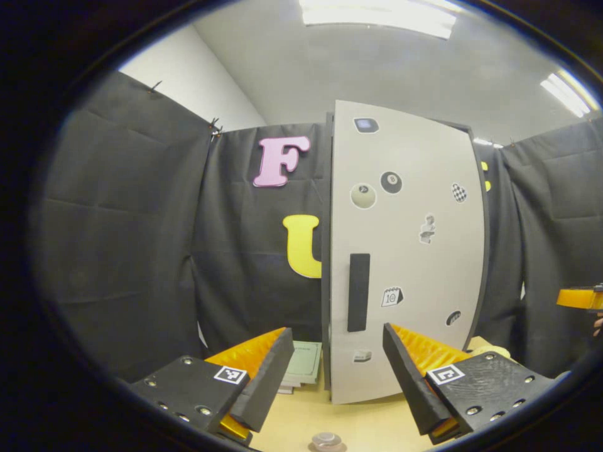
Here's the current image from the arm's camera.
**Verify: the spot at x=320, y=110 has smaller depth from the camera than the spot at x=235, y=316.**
no

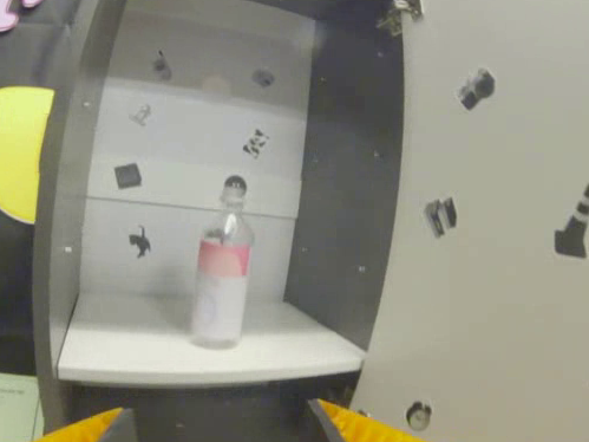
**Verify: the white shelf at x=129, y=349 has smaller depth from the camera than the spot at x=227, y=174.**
yes

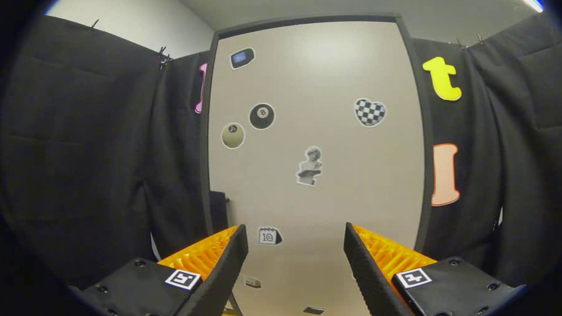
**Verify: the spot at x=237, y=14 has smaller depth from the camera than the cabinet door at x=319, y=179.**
no

